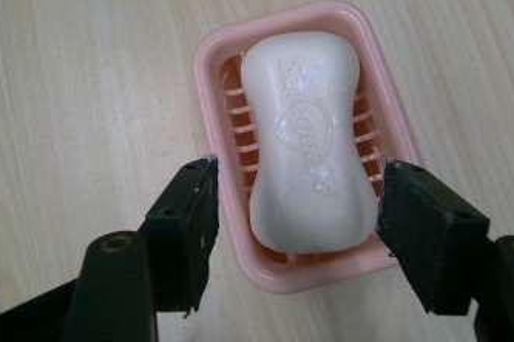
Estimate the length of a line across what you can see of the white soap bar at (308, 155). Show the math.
True size ≈ 8.9 cm
Edges: (301, 33), (315, 253)
Apparent size = √((315 - 301)² + (253 - 33)²) = 220 px
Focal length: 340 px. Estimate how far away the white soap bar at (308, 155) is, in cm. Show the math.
Depth = focal length × true size / apparent size = 340 × 8.9 / 220 = 13.8 cm
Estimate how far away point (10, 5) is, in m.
0.20
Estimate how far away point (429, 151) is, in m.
0.17
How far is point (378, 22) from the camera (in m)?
0.18
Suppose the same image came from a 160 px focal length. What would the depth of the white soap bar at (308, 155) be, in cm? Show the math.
Depth = focal length × true size / apparent size = 160 × 8.9 / 220 = 6.5 cm
